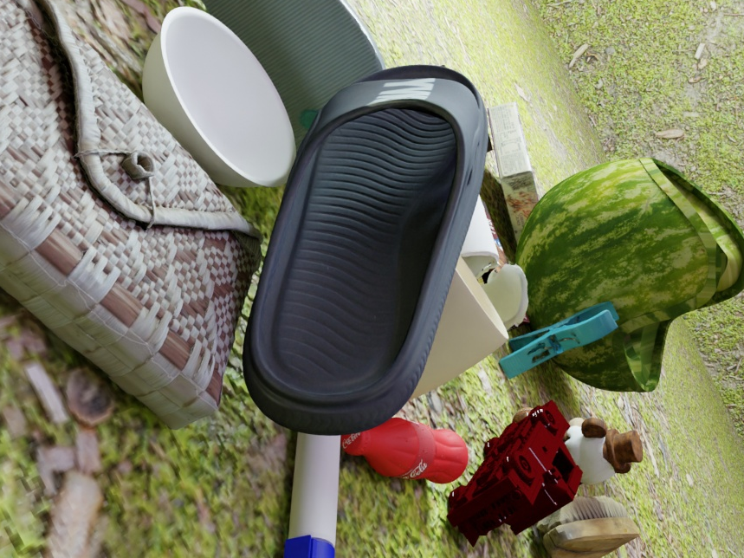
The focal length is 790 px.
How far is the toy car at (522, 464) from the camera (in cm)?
61.1
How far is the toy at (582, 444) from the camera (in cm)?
71.5
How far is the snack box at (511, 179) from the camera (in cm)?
101.7
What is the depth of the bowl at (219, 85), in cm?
45.3
